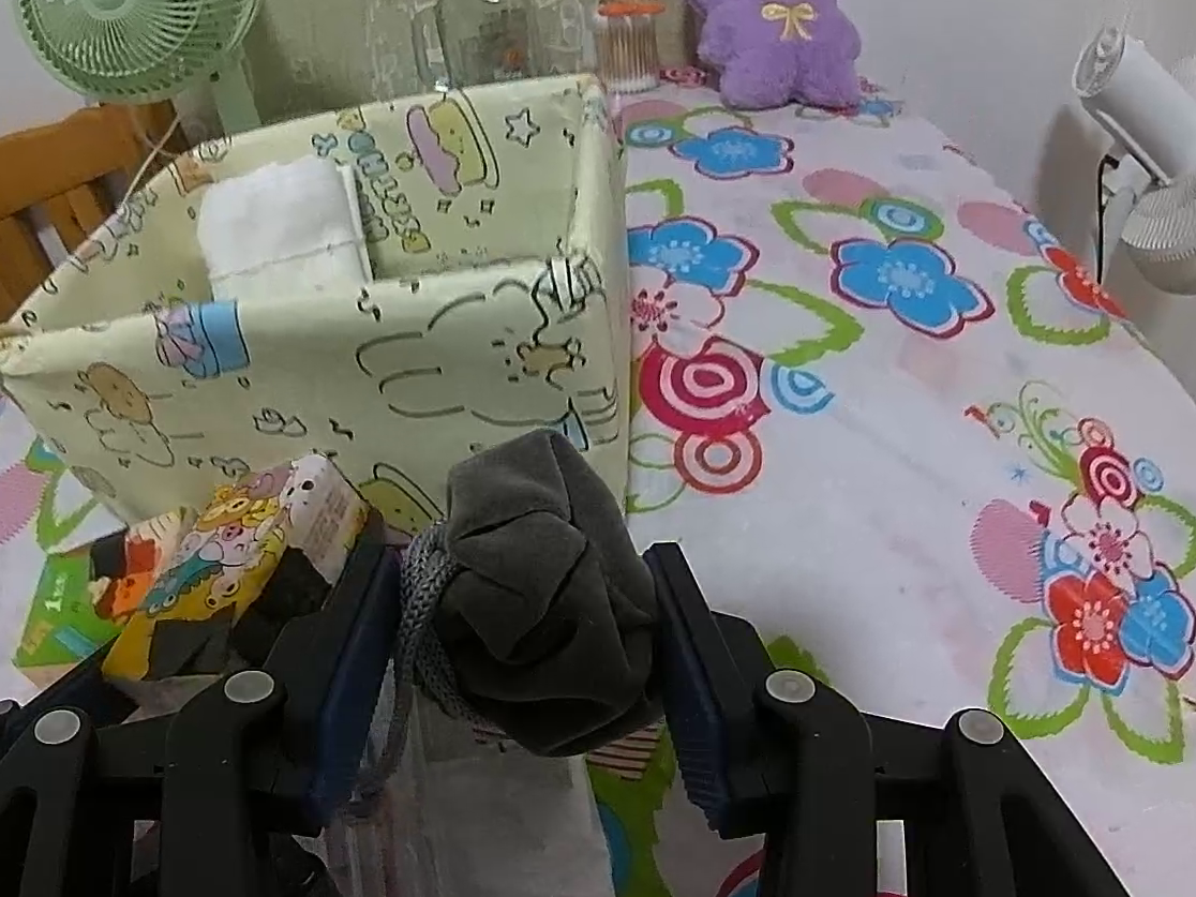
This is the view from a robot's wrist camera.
Operator: Ignore everything else; how wide is the grey cloth at pixel <543, 624>?
Robot: 3.6 centimetres
